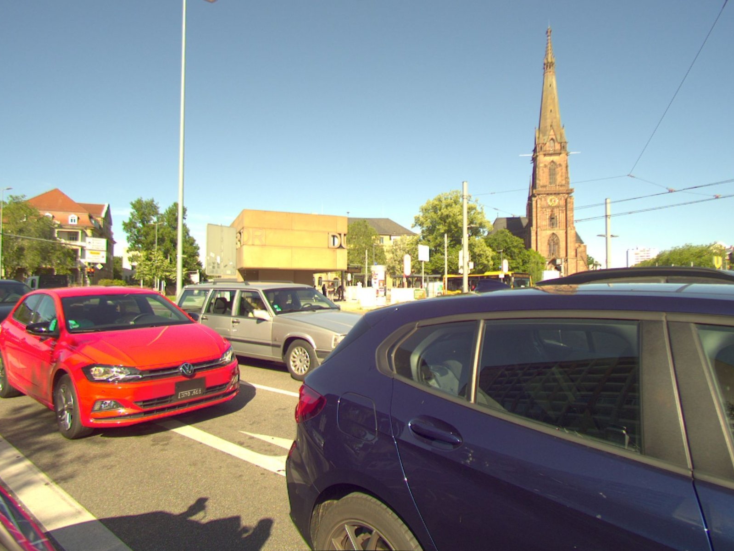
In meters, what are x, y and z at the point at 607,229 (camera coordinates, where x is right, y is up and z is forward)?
(15.80, 2.97, 30.12)

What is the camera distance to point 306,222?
3956 cm

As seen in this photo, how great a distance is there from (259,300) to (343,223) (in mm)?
33098

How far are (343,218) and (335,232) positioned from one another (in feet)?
4.56

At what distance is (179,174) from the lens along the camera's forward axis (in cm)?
1627

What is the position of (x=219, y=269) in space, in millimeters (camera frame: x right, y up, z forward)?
(-4661, 203, 14495)

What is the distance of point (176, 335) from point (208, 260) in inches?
399

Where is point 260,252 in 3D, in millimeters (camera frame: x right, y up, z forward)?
(-8794, 1848, 37898)

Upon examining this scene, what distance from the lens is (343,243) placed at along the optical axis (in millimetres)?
40958

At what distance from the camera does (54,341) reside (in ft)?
15.3

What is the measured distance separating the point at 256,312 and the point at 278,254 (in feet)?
101

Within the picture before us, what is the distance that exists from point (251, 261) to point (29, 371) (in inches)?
1305

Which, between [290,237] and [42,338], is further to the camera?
[290,237]

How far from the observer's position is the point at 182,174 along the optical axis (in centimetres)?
1633

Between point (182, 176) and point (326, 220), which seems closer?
point (182, 176)

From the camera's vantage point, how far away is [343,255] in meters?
40.8

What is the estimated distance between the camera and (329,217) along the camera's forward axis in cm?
4030

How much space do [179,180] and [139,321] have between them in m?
11.4

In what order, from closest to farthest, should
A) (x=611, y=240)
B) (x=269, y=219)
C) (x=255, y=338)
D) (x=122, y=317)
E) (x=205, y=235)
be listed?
(x=122, y=317) < (x=255, y=338) < (x=205, y=235) < (x=611, y=240) < (x=269, y=219)

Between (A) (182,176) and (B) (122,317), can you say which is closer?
(B) (122,317)

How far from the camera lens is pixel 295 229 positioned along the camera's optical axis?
128 feet

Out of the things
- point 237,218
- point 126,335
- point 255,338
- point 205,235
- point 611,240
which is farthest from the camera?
point 237,218

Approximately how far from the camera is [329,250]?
40273 millimetres
